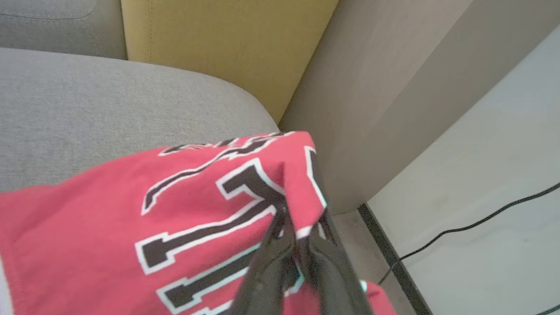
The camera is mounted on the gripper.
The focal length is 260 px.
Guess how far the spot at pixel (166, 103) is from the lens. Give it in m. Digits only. 0.311
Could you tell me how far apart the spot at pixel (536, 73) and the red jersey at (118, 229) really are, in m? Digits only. 0.674
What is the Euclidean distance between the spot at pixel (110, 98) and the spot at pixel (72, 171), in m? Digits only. 0.102
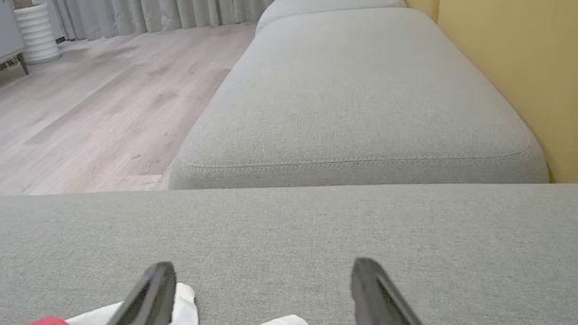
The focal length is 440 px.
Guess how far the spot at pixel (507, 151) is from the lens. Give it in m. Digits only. 0.624
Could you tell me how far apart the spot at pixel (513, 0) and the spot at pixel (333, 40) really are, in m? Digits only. 0.417
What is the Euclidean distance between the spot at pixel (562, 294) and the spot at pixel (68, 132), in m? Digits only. 1.916
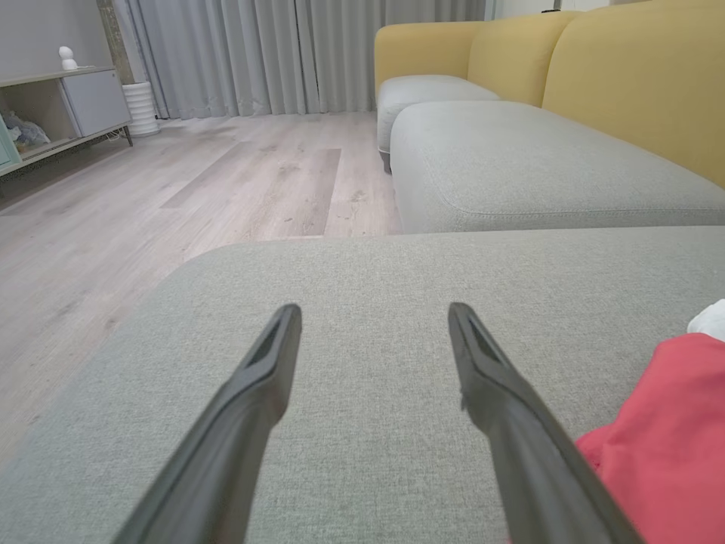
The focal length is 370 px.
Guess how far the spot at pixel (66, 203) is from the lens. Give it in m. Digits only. 1.699
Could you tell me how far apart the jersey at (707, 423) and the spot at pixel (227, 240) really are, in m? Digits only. 1.314
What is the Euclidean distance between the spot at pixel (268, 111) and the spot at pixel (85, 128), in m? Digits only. 1.701
